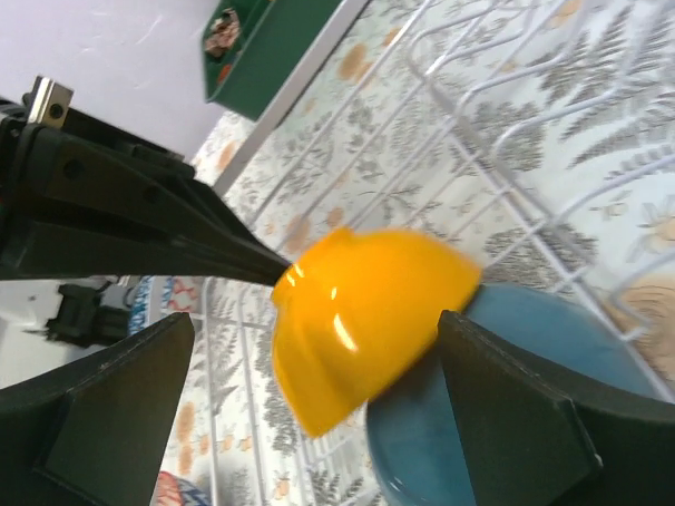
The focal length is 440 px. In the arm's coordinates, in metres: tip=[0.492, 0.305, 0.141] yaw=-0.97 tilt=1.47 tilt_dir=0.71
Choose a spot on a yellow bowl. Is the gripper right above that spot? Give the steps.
Yellow bowl: at (361, 301)
Going straight down, the gripper lands at: (347, 332)
Error right in the image ≈ 0.006 m
Error up in the image ≈ 0.012 m
Image right, in the arm's axes = (cos(yaw), sin(yaw)) = (cos(-0.97), sin(-0.97)) = (0.565, -0.825)
Image up, in the arm's axes = (-sin(yaw), cos(yaw)) = (0.825, 0.565)
Move = error right · image right + error up · image up = 0.006 · (0.565, -0.825) + 0.012 · (0.825, 0.565) = (0.013, 0.002) m
Target = tip + move = (0.492, 0.305) + (0.013, 0.002) = (0.505, 0.307) m
Length of the move = √(0.013² + 0.002²) = 0.013 m
Lined up (within 0.02 m)? 0.013 < 0.02, so yes
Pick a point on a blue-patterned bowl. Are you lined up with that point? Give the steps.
Blue-patterned bowl: at (413, 437)
Going straight down, the gripper lands at: (347, 332)
Error right in the image ≈ -0.003 m
Error up in the image ≈ -0.031 m
Image right, in the arm's axes = (cos(yaw), sin(yaw)) = (cos(-0.97), sin(-0.97)) = (0.565, -0.825)
Image up, in the arm's axes = (-sin(yaw), cos(yaw)) = (0.825, 0.565)
Move = error right · image right + error up · image up = -0.003 · (0.565, -0.825) + (-0.031) · (0.825, 0.565) = (-0.027, -0.015) m
Target = tip + move = (0.492, 0.305) + (-0.027, -0.015) = (0.465, 0.290) m
Length of the move = √((-0.027)² + (-0.015)²) = 0.031 m
Lined up (within 0.02 m)? 0.031 ≥ 0.02, so no
